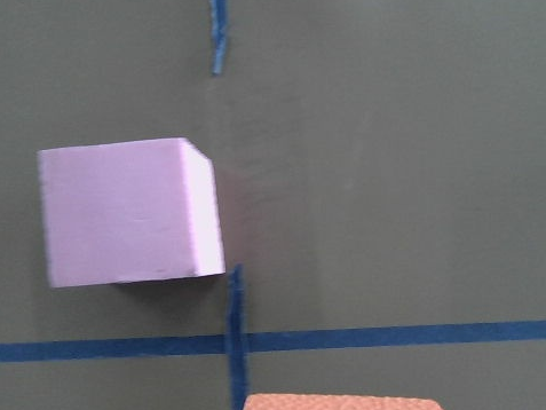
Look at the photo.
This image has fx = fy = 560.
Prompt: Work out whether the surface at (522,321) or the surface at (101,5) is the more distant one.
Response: The surface at (101,5) is the farther one.

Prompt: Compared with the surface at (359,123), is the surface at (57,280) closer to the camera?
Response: Yep.

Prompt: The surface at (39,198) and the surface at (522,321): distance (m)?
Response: I'd say 0.255m.

